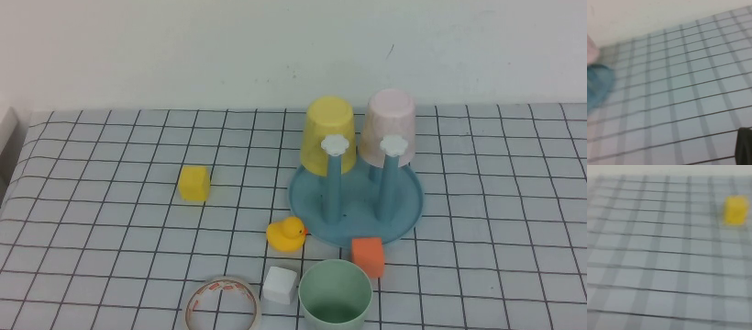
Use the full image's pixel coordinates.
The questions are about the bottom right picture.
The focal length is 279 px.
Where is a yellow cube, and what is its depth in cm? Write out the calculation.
Position in the image: (736, 209)
Endpoints: (735, 195), (735, 224)
Apparent size = 224 − 195 = 29 px
Physical size ≈ 5.3 cm
Depth = focal length × physical size ÷ apparent size = 279 × 5.3 ÷ 29 = 51.0 cm
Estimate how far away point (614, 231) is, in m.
0.461
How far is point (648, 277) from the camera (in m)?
0.376
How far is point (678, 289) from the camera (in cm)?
36.3
